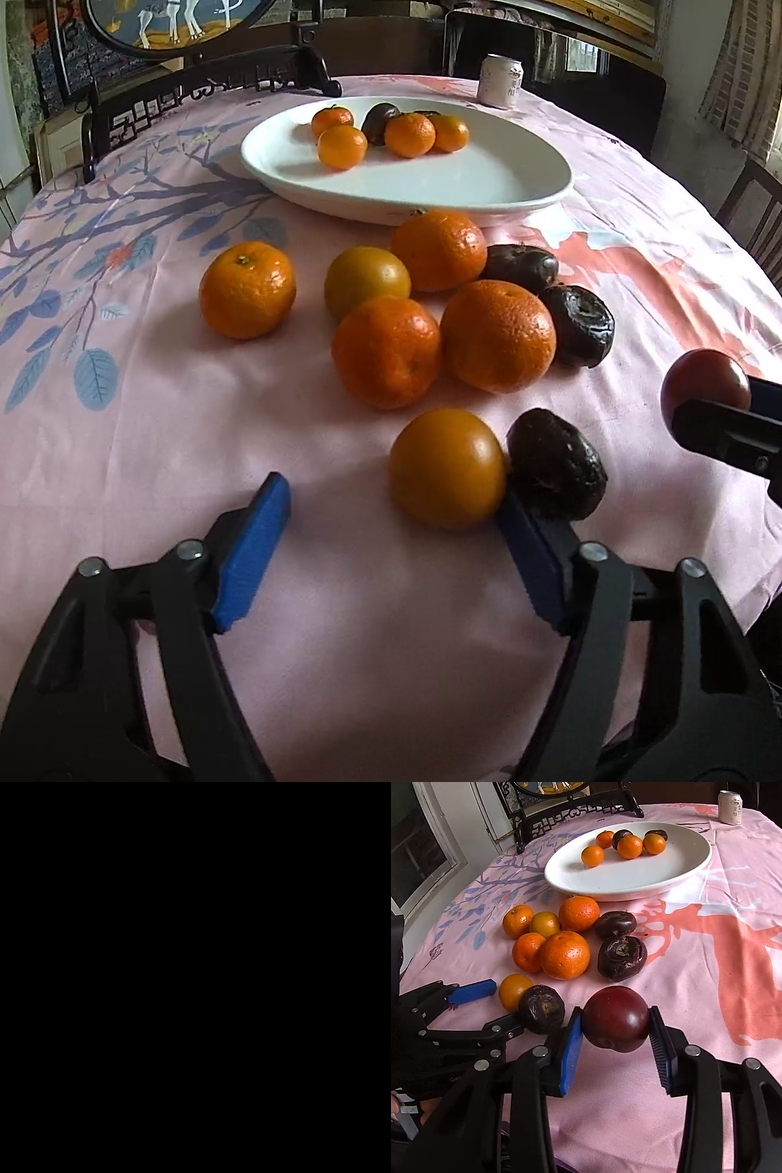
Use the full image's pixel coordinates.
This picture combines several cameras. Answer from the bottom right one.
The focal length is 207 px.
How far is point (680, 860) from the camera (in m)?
0.274
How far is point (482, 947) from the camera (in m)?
0.257
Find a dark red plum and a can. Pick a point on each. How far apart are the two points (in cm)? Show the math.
Dark red plum: at (615, 1019), depth: about 10.5 cm
Can: at (731, 808), depth: about 34.2 cm
Gap in the image plane: about 49.0 cm
Depth gap = 34.2 - 10.5 = 23.7 cm
Total distance = sqrt(gap in the image plane^2 + depth gap^2) = sqrt(49.0^2 + 23.7^2) = 54.4 cm
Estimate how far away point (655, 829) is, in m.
0.332
